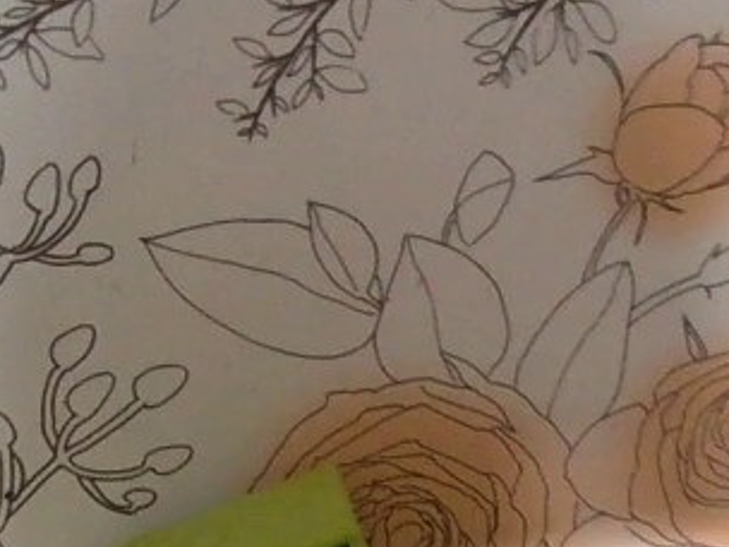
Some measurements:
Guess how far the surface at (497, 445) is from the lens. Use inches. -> 4.2
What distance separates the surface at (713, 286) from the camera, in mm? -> 108
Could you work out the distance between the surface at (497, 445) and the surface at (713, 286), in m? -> 0.031
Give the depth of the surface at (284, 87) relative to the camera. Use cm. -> 9.9
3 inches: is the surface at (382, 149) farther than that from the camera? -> Yes
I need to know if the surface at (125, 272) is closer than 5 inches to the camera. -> Yes
